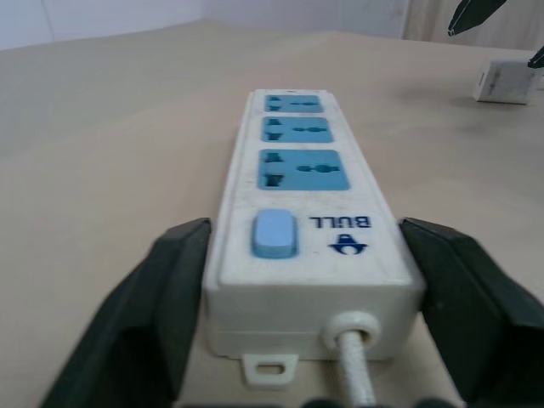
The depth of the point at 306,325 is 9 cm.
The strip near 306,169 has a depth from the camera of 14 cm.
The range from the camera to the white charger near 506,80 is 29 cm.
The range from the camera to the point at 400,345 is 10 cm.
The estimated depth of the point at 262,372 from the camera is 10 cm.
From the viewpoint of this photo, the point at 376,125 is 25 cm away.
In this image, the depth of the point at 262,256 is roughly 9 cm.
